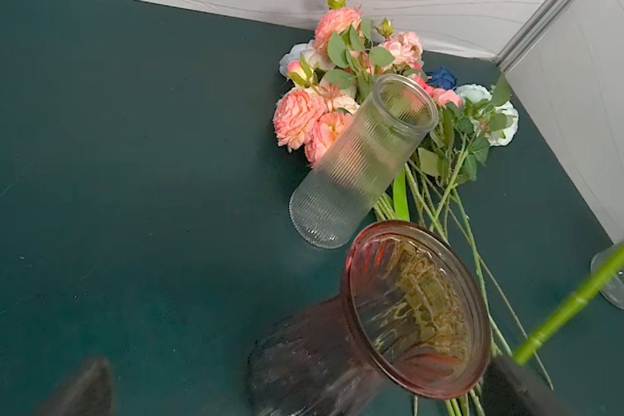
Q: Sideways, where's the vase at [401, 329] compared to the fingertips, in centimetres?
A: 7 centimeters to the right
Q: Are my finger tips less than 28 centimeters off from the coral bloom at [300, 105]?
A: no
Q: Along the line the hand is pointing, how far ahead of the fingertips does the vase at [401, 329] lie, in centimetres?
A: 13 centimeters
